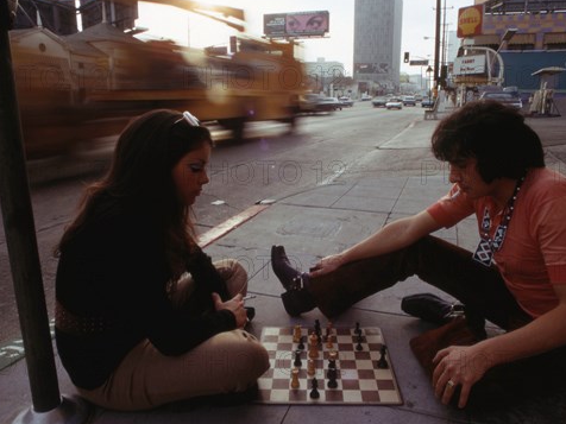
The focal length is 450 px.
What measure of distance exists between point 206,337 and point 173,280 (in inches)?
14.2

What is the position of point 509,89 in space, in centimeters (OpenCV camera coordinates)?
(1563, -845, 3049)

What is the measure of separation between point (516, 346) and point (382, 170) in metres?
7.75

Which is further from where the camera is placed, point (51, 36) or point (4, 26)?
point (51, 36)

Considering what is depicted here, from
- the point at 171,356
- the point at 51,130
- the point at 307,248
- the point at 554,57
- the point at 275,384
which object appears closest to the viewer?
the point at 171,356

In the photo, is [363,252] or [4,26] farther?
[363,252]

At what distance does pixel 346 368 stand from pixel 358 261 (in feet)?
1.88

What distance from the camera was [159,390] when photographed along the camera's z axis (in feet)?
6.14

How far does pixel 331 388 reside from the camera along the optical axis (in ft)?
7.02

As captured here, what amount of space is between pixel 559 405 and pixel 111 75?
28.8 ft

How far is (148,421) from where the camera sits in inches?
76.8

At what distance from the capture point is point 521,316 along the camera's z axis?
6.93 ft

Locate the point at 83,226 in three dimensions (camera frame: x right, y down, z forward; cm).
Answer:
(-72, 5, 166)

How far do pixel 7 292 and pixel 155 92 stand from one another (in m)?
6.85

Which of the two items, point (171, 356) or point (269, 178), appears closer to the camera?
point (171, 356)

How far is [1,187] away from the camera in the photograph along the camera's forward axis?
62.0 inches

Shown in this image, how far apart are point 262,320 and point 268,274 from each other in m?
0.80

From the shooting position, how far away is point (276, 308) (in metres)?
3.02

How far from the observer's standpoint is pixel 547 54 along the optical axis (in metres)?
42.4

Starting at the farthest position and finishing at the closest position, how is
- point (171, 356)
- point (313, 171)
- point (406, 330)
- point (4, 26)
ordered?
point (313, 171) → point (406, 330) → point (171, 356) → point (4, 26)

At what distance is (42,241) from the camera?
4638mm

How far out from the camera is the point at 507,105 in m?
1.96

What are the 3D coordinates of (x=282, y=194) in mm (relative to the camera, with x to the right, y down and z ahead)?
(-6, -276, 6973)
